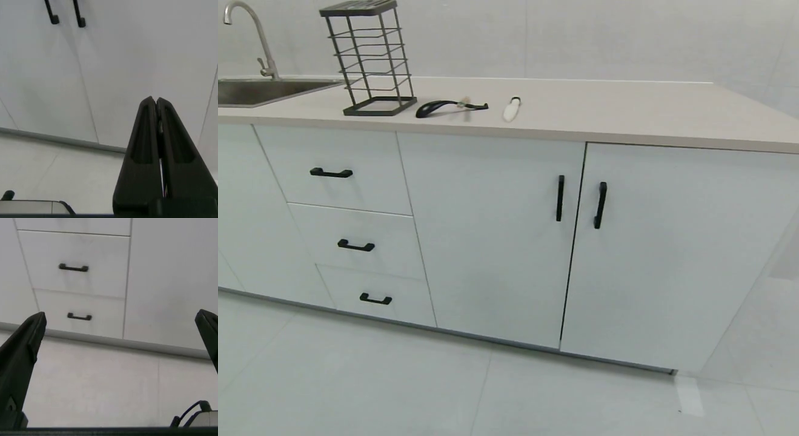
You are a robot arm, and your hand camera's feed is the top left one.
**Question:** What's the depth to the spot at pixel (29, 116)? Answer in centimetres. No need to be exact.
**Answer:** The camera is 87 centimetres from the spot at pixel (29, 116).

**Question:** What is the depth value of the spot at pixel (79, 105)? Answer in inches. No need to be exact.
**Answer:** 29 inches from the camera.

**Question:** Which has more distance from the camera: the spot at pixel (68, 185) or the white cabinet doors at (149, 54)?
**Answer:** The spot at pixel (68, 185) is the more distant one.

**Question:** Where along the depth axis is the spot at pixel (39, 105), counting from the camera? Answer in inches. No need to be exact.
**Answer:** It's 31 inches away.

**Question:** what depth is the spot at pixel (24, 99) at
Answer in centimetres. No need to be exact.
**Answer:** About 81 centimetres from the camera.

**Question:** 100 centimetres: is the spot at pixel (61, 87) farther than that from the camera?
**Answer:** no

